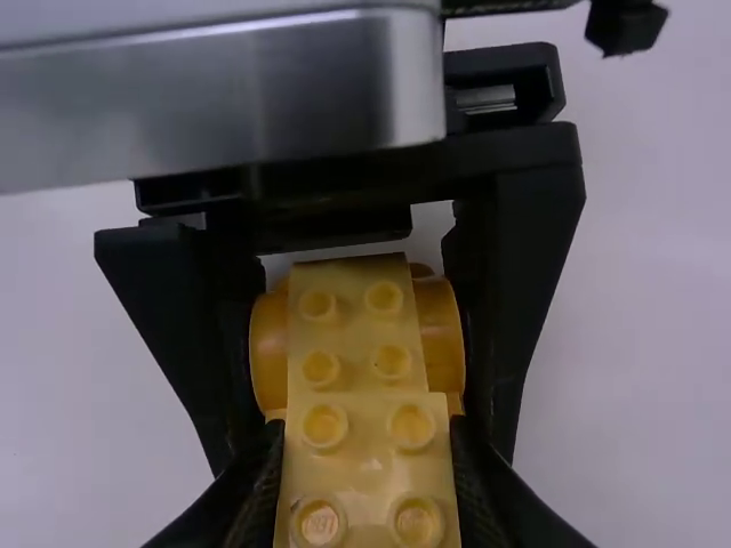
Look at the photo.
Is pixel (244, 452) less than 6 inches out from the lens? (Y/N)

Y

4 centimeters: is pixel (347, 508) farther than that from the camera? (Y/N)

Y

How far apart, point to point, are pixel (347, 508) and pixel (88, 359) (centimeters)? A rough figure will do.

12 centimeters

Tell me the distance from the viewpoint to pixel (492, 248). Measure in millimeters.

90 millimeters

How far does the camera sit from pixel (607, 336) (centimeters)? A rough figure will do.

15 centimeters

